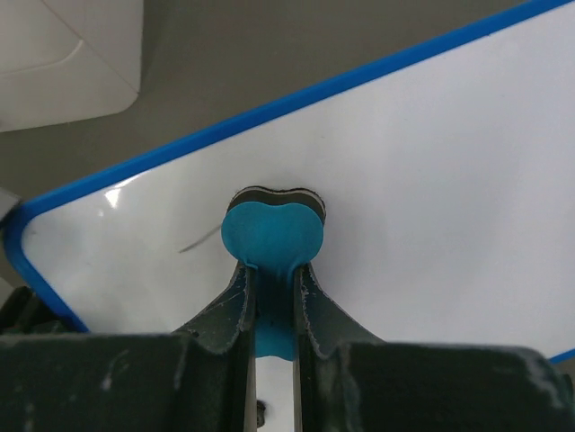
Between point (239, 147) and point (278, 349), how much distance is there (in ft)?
0.259

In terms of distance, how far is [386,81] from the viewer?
0.134 m

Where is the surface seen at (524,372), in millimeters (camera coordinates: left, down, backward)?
(-23, 15, -34)

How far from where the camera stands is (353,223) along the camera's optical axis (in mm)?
159

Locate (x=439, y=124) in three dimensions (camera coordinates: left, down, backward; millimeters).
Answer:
(-62, -38, -143)

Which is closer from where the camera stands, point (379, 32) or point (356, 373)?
point (356, 373)

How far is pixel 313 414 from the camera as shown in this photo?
0.064m

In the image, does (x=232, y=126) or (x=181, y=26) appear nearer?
(x=232, y=126)

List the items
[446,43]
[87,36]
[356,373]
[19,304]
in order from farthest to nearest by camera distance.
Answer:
[87,36] > [19,304] > [446,43] > [356,373]

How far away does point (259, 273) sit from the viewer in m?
0.125

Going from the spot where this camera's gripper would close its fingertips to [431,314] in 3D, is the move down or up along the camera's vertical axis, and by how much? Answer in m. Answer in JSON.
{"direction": "down", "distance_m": 0.029}

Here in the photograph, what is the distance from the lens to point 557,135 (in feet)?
0.486

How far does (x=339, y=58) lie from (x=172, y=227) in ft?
0.760

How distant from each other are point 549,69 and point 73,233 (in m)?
0.205

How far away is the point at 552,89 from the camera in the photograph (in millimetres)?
140

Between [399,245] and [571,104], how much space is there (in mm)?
90

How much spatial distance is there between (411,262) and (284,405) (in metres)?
0.128

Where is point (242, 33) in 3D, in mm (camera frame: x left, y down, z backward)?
(42, -172, -326)

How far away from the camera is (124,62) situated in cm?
32.1

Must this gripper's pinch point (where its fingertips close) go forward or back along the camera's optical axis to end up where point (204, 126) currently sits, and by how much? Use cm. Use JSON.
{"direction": "forward", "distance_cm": 16.2}

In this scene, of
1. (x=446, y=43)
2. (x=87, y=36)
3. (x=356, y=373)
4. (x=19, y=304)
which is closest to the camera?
(x=356, y=373)

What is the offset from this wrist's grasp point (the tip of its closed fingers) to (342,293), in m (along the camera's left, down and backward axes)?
(-0.031, 0.017, -0.024)

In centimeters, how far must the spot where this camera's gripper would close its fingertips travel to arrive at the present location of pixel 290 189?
3.3

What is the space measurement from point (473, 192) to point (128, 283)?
6.41 inches

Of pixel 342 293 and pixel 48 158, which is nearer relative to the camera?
pixel 342 293

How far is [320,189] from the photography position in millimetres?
151

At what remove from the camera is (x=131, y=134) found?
32.2cm
